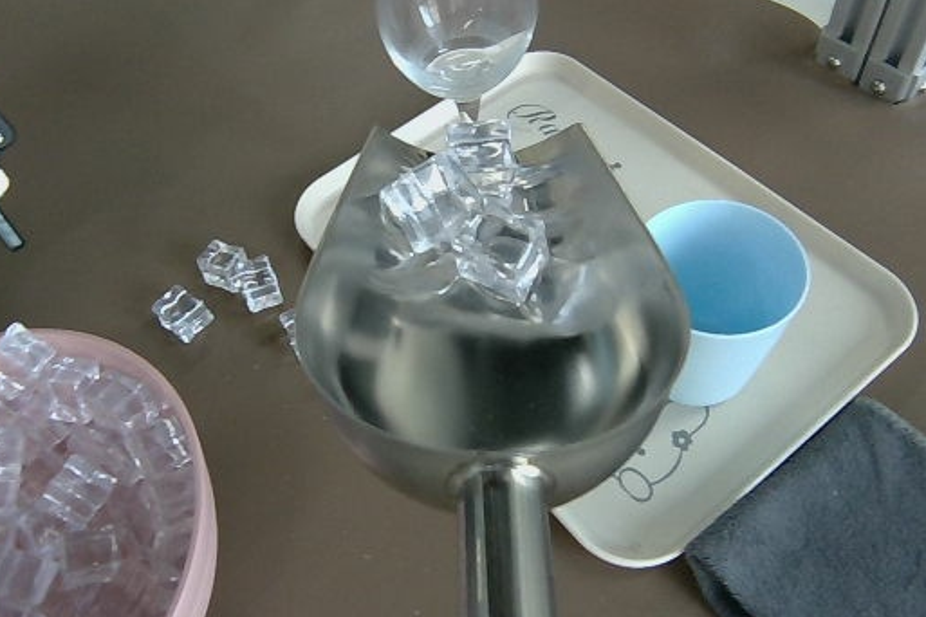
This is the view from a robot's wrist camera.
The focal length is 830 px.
depth check: the steel scoop at pixel [488, 406] vs the ice at pixel [179, 309], which is farther The ice is farther.
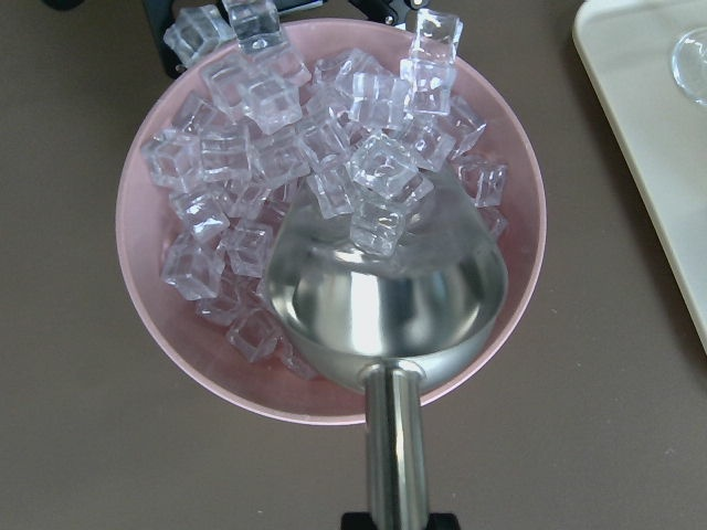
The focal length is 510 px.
depth check: the scoop at pixel [391, 326] vs the ice at pixel [192, 267], which is farther The ice is farther.
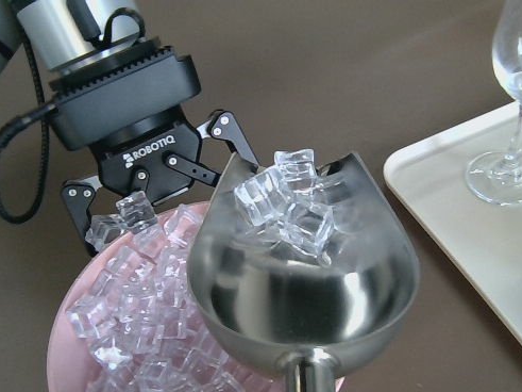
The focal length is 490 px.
depth check: the ice at pixel [135, 208] vs the scoop at pixel [305, 320], which is farther The ice is farther.
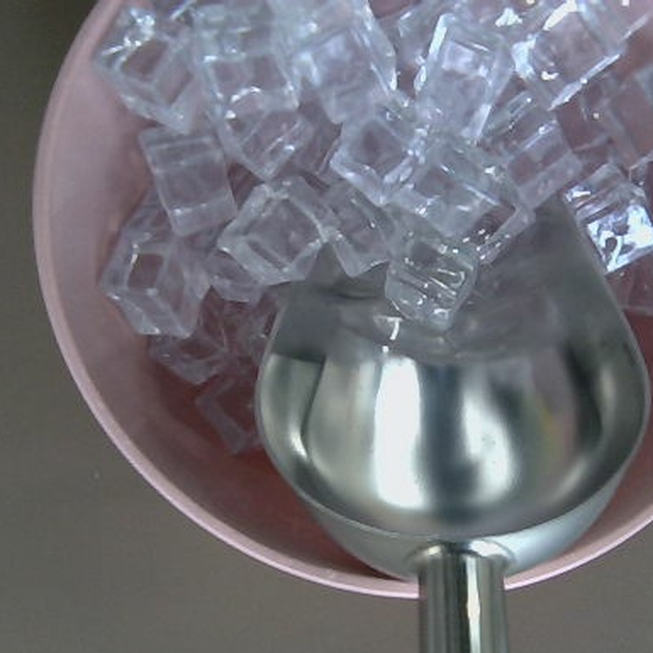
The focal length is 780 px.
depth check: the scoop at pixel [455, 462] vs the ice at pixel [187, 165], which is farther The ice is farther.
